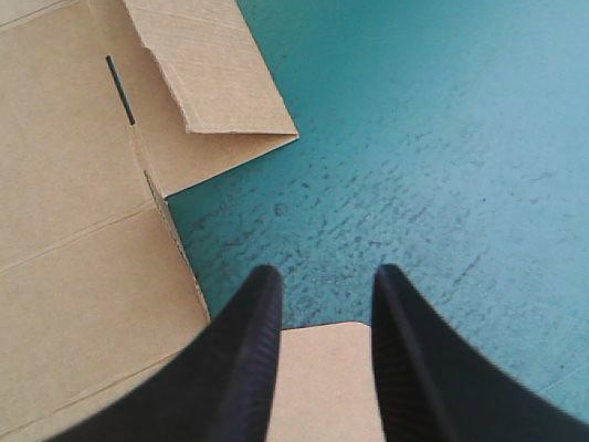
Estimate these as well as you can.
In which direction and by how much should the end effector translate sideways to align with the box near (x=54, y=198) (cm)? Left by 18.3cm
Teleop check — nudging the hand 20cm forward, would it still be short of the box near (x=54, y=198)? Write 1 for yes and 0 for no. 1
